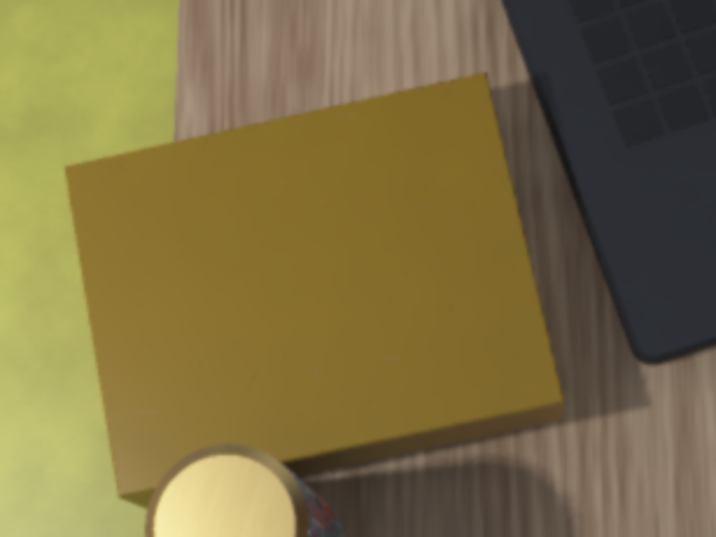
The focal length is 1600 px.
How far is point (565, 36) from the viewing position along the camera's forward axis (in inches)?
26.01

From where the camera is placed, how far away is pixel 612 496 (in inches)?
24.70

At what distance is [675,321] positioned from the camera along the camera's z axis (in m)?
0.629

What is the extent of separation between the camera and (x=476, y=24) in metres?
0.678

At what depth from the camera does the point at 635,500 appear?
2.055ft

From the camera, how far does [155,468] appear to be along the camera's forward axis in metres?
0.597

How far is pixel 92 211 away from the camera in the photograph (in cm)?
62.3
